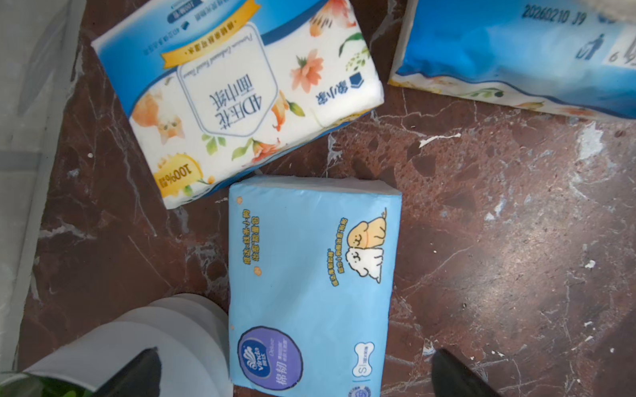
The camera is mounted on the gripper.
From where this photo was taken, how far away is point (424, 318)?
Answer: ~0.214 meters
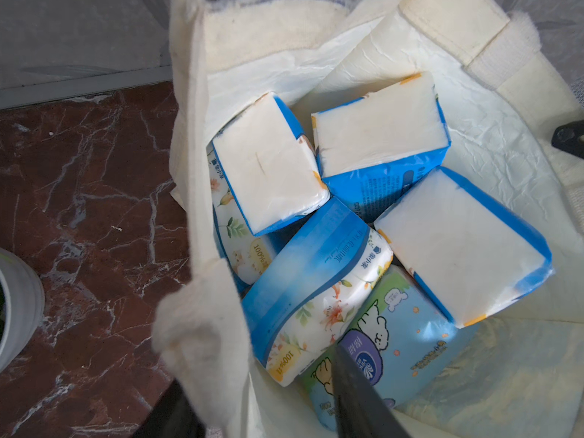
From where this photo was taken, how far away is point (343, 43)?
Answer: ~0.160 meters
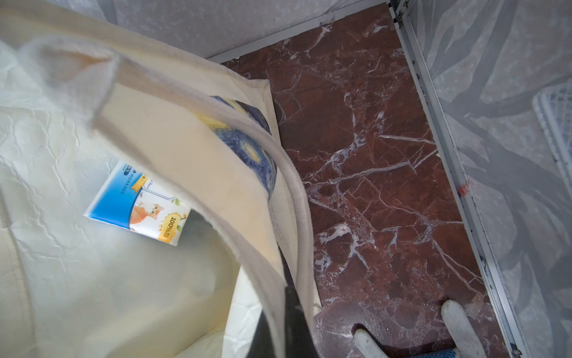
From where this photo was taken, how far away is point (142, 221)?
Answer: ~0.215 meters
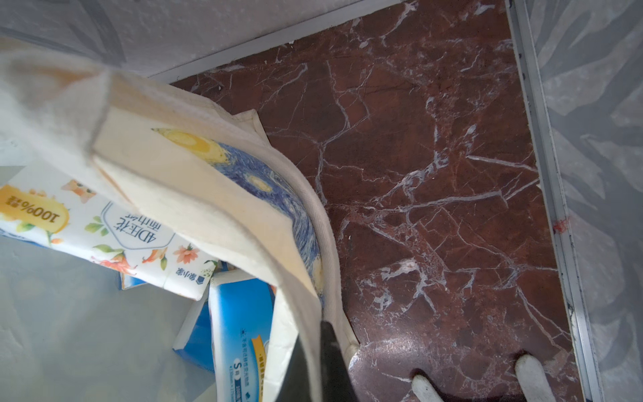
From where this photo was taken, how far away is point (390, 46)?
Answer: ~0.310 meters
